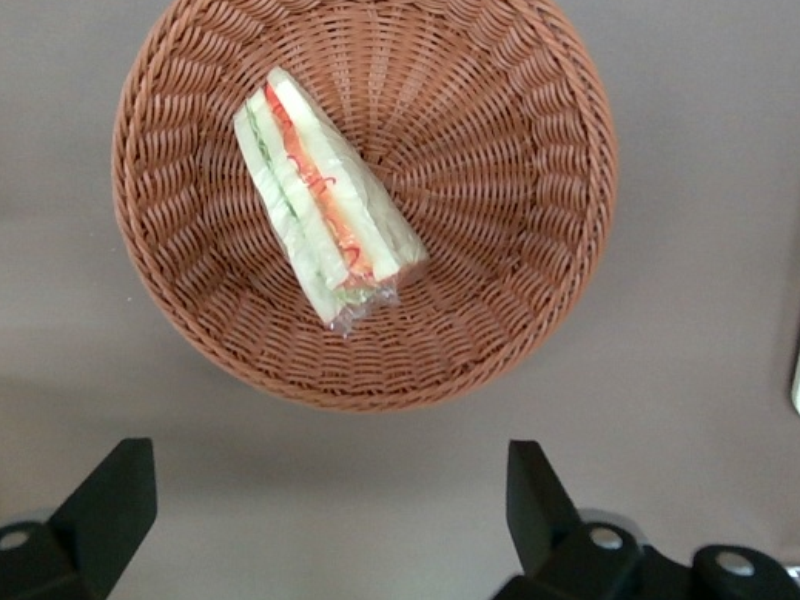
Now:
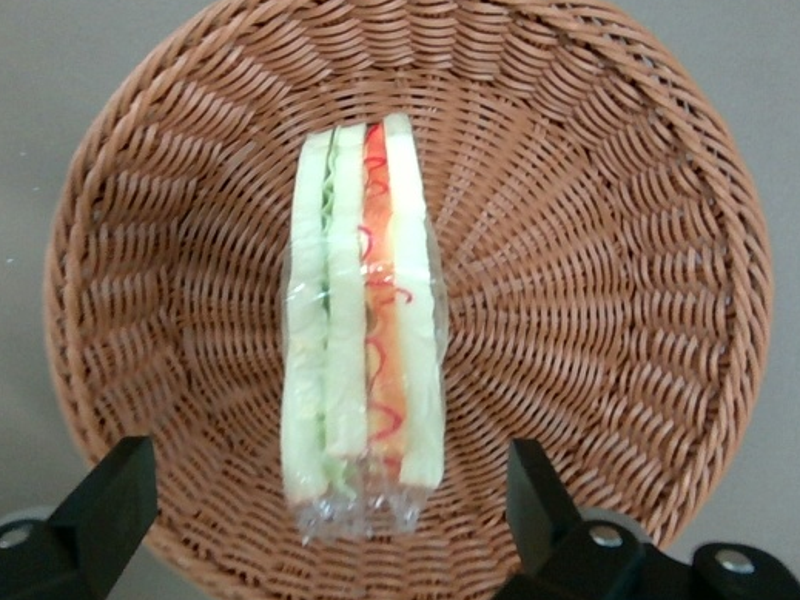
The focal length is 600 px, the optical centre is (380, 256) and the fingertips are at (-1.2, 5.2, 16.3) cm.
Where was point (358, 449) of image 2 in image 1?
[343, 276]
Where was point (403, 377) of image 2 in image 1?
[348, 225]
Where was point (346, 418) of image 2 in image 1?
[326, 265]
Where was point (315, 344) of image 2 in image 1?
[296, 237]
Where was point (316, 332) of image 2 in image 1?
[294, 230]
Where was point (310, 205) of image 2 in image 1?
[256, 159]
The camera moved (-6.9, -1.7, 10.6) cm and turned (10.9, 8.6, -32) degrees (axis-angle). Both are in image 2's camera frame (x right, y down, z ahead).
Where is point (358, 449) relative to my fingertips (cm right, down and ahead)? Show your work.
In image 1: (343, 276)
Lens distortion: small
Without the rotation = (343, 276) rotated by (-10.9, -8.6, 32) degrees = (217, 339)
Shift in x = 217 − 358 = -141 px
Pixels from centre = 217 − 380 = -163 px
Depth = (focal length × move right − pixels from centre × move ahead) / shift = (600 × (-6.9) − (-163) × 10.6) / (-141) = (-4140 − (-1727.8)) / (-141) = -2412.2 / (-141) = 17.1 cm
Right of the camera = (x − centre x) × depth / focal length = (358 − 380) × 17.1 / 600 = -0.6 cm
Down from the camera = (y − centre y) × depth / focal length = (449 − 256) × 17.1 / 600 = 5.5 cm
From the fingertips = (right, down, depth) − fingertips = (-0.6, 5.5, 17.1) − (-1.2, 5.2, 16.3) = (0.6, 0.3, 0.8) cm
Would closing now pinch that exact spot? maybe
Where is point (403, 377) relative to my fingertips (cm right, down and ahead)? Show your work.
In image 1: (348, 225)
Lens distortion: small
Without the rotation = (348, 225) rotated by (-10.9, -8.6, 32) degrees = (251, 297)
Shift in x = 251 − 403 = -152 px
Pixels from centre = 251 − 380 = -129 px
Depth = (focal length × move right − pixels from centre × move ahead) / shift = (600 × (-6.9) − (-129) × 10.6) / (-152) = (-4140 − (-1367.4)) / (-152) = -2772.6 / (-152) = 18.2 cm
Right of the camera = (x − centre x) × depth / focal length = (403 − 380) × 18.2 / 600 = 0.7 cm
Down from the camera = (y − centre y) × depth / focal length = (377 − 256) × 18.2 / 600 = 3.7 cm
From the fingertips = (right, down, depth) − fingertips = (0.7, 3.7, 18.2) − (-1.2, 5.2, 16.3) = (1.9, -1.5, 1.9) cm
Would closing now pinch that exact spot? no
